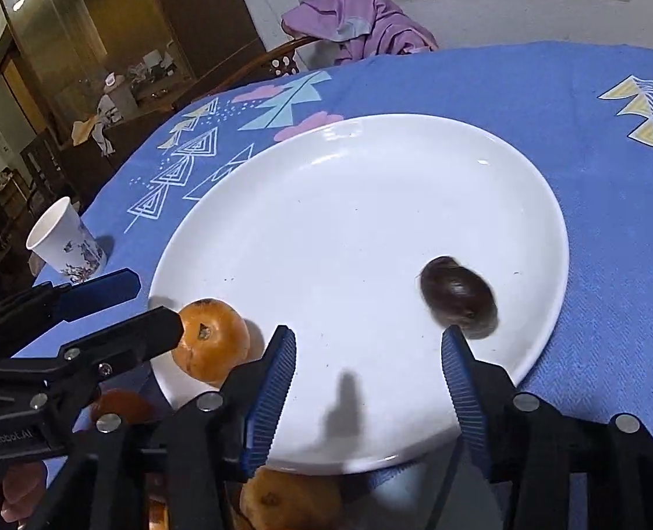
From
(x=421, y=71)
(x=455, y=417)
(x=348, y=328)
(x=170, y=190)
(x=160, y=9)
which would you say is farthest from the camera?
(x=160, y=9)

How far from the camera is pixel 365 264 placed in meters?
0.218

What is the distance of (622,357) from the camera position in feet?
0.427

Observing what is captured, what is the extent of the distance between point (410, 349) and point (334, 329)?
0.143 ft

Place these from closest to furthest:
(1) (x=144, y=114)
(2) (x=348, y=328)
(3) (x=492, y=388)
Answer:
(3) (x=492, y=388) → (2) (x=348, y=328) → (1) (x=144, y=114)

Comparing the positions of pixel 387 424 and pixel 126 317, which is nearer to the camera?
pixel 387 424

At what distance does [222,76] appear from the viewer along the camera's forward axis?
1.094 metres

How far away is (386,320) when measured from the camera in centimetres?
18.8

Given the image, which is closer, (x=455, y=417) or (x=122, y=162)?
(x=455, y=417)

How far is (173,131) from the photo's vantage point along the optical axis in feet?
1.714

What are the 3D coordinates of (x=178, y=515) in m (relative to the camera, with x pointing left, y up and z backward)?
(0.028, -0.044, -0.048)

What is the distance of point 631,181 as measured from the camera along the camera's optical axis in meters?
0.184

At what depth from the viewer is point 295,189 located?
0.284 m

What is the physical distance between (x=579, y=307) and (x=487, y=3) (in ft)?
3.866

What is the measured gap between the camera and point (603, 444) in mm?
58

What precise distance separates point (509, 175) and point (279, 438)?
196 millimetres

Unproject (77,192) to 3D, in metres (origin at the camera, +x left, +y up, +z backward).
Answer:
(1.357, 0.358, -1.560)

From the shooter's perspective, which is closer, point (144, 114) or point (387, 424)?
point (387, 424)

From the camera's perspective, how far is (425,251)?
0.207m

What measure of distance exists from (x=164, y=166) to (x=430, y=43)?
68.9 centimetres

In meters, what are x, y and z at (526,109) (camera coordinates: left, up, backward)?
(-0.180, 0.142, -0.268)

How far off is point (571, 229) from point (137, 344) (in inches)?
9.45

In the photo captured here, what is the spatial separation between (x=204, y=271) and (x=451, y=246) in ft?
0.565
